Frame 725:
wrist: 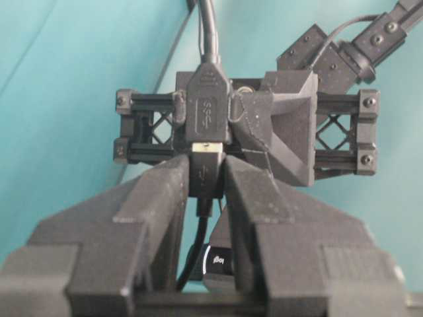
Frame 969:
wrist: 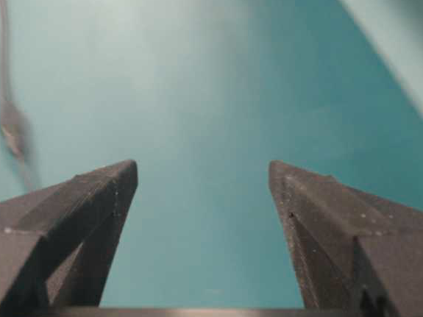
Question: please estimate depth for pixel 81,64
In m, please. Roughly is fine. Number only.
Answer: 0.43

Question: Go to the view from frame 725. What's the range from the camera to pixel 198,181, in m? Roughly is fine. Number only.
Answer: 0.16

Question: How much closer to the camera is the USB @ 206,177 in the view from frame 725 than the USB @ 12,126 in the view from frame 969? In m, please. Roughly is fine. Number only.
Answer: 0.21

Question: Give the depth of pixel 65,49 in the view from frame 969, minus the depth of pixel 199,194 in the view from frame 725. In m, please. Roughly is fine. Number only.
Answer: 0.27

